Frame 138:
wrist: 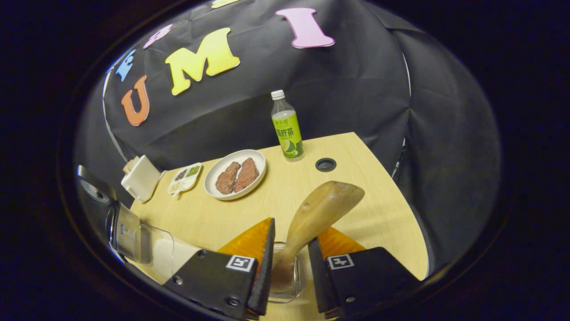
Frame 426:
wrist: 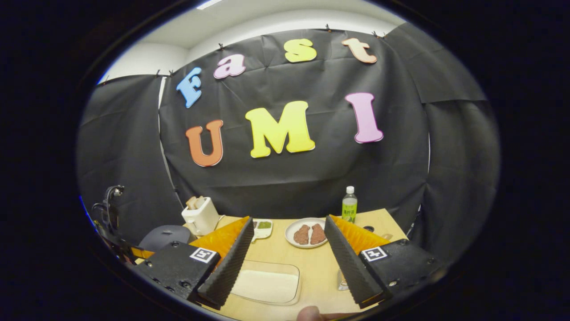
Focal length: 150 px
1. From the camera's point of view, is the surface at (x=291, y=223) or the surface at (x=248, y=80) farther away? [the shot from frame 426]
The surface at (x=248, y=80).
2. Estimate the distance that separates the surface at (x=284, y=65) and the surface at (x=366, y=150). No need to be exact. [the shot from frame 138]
45 cm.
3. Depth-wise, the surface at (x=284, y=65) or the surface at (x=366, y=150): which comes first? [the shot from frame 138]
The surface at (x=366, y=150).
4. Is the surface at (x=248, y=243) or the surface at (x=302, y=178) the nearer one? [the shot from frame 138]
The surface at (x=248, y=243).
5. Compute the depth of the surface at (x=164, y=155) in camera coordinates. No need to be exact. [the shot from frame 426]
85 cm.
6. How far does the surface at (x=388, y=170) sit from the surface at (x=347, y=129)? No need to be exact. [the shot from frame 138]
48 cm.
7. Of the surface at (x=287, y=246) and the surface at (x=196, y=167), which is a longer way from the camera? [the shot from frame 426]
The surface at (x=196, y=167).
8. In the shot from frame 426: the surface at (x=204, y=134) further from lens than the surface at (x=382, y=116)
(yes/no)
Yes.
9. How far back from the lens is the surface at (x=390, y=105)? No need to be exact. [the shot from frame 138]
50 cm.
